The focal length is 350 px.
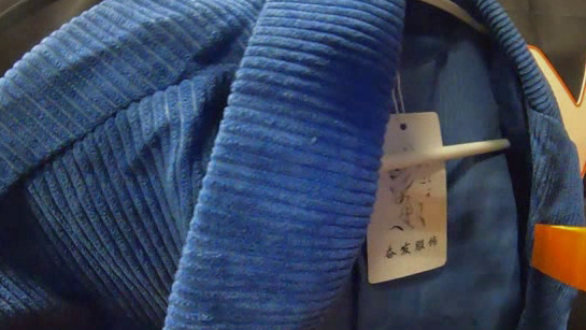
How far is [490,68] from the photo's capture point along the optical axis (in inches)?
6.49

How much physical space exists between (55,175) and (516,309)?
242mm

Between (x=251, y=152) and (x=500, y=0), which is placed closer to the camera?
(x=251, y=152)

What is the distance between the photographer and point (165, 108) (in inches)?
3.14

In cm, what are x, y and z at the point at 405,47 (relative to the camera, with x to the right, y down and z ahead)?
(5.9, -6.8, 16.1)

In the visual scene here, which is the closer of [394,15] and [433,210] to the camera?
[394,15]

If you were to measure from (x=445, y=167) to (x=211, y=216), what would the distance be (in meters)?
0.138

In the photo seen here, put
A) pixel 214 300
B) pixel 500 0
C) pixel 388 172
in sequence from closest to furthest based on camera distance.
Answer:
pixel 214 300
pixel 388 172
pixel 500 0

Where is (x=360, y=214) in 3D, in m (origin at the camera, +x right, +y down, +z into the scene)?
(0.017, 0.014, 0.083)

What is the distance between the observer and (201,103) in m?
0.079

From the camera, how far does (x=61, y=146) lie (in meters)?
0.076

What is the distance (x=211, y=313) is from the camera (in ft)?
0.237

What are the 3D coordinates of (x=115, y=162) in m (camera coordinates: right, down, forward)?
(-0.046, -0.001, 0.081)

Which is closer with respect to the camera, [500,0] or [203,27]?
[203,27]

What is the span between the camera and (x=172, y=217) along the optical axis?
87 mm

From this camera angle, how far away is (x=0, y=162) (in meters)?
0.072

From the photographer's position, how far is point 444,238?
163mm

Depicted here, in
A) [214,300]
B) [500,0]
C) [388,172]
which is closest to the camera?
[214,300]

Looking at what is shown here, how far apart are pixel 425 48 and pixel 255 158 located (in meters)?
0.141

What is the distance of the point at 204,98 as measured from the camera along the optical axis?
8.0 centimetres

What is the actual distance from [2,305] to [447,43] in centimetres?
24.2

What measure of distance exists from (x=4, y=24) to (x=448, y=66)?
31.0 cm

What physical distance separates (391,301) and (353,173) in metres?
0.128
